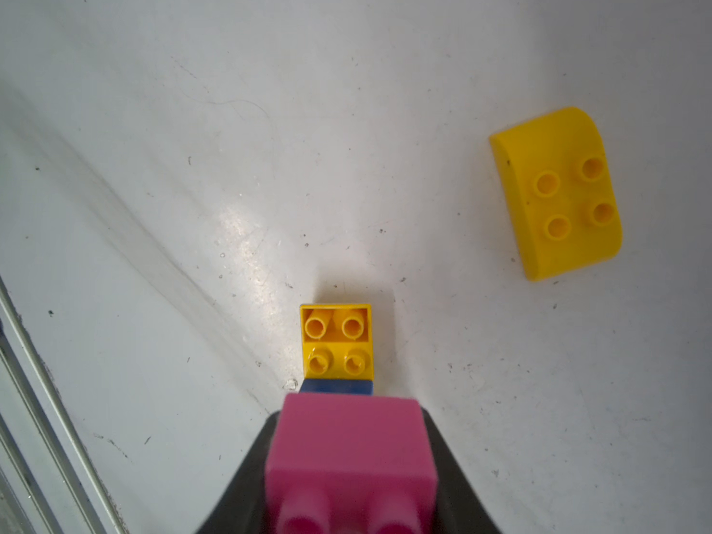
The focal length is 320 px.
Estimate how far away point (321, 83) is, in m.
0.145
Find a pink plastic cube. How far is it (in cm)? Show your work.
Pixel: (350, 464)
Endpoints: (266, 463), (434, 463)
Size in pixels = 434 - 266 = 168 px
Real size ≈ 3.3 cm
Depth = focal length * real size / size in pixels = 320 * 3.3 / 168 = 6.3 cm
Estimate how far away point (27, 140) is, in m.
0.166
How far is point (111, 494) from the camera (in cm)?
19.4
